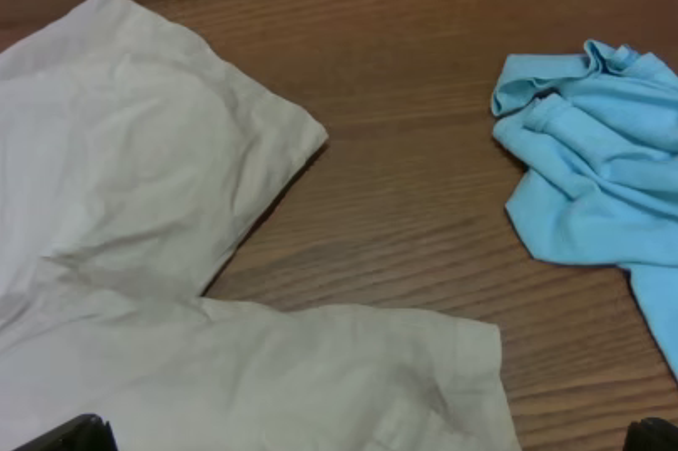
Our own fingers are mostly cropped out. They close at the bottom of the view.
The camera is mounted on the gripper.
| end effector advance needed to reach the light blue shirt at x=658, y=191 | 27.1 cm |
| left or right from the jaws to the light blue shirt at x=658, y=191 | right |
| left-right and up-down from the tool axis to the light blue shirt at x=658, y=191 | right by 19.1 cm and down by 4.5 cm |
